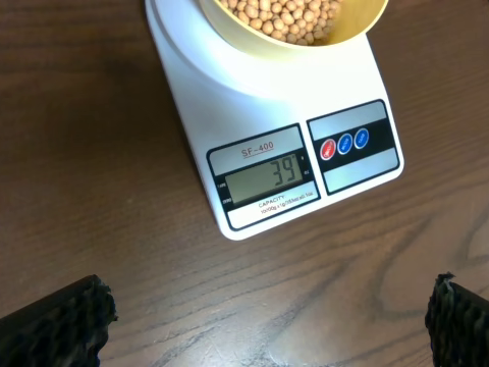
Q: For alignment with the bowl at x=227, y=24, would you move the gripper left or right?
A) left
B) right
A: A) left
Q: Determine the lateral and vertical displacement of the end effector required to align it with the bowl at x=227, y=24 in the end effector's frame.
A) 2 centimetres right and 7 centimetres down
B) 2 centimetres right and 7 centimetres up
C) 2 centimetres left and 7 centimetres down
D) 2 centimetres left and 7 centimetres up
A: D) 2 centimetres left and 7 centimetres up
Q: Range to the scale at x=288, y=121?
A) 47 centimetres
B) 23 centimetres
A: B) 23 centimetres
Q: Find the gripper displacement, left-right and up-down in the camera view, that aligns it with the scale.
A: Right: 1 centimetre, up: 1 centimetre.
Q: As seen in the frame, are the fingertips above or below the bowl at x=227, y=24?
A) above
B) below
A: B) below
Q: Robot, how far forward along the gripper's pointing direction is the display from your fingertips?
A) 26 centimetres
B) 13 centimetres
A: B) 13 centimetres
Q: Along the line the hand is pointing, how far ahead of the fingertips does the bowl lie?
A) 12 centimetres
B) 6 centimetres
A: A) 12 centimetres
